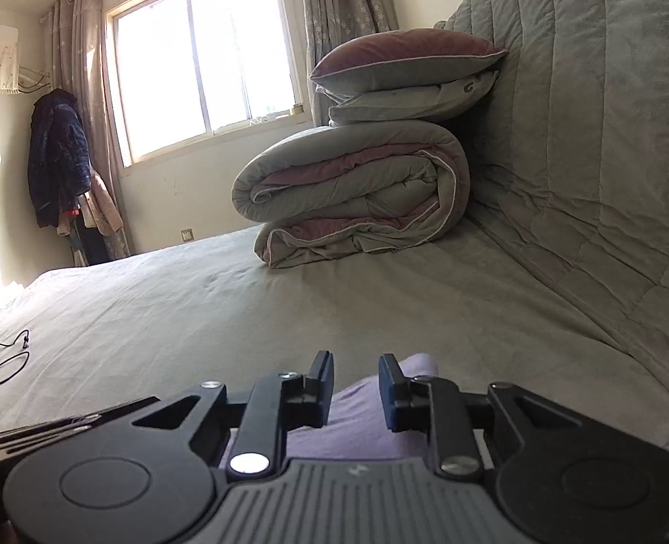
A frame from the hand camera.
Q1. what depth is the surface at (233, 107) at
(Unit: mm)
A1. 2243

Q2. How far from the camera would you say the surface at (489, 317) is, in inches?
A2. 15.5

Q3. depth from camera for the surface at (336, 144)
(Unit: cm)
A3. 73.1

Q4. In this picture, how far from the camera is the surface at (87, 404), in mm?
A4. 405

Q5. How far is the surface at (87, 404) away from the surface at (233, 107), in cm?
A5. 228.7

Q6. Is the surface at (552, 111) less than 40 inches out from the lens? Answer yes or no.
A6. yes

